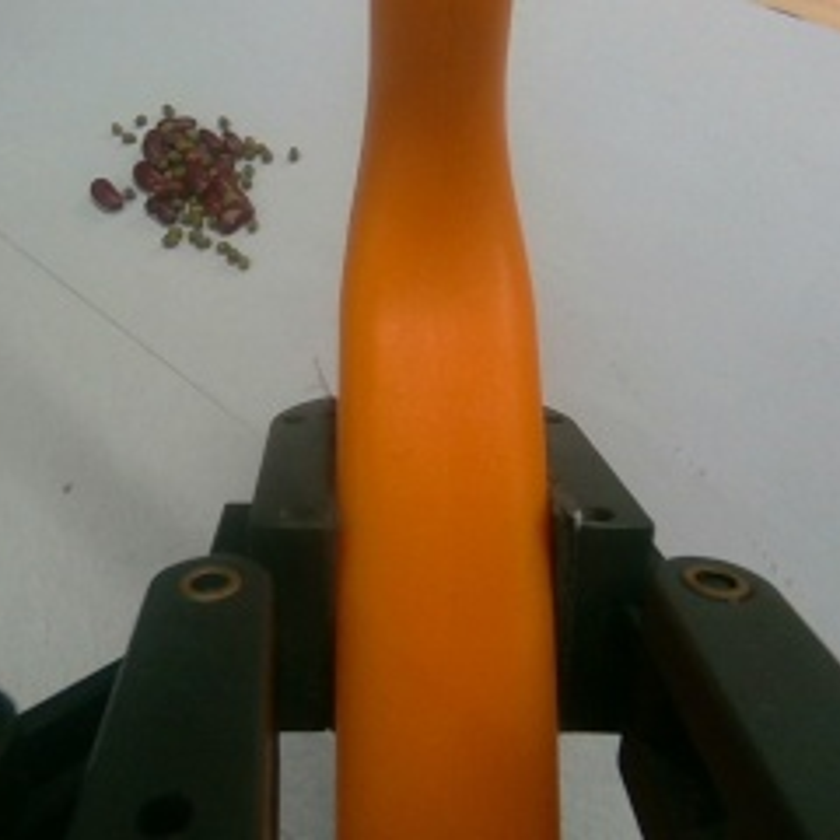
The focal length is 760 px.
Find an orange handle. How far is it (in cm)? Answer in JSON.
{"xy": [446, 694], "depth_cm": 7.3}
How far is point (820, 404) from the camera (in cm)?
22.2
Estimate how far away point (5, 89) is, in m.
0.317
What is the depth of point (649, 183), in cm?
27.5
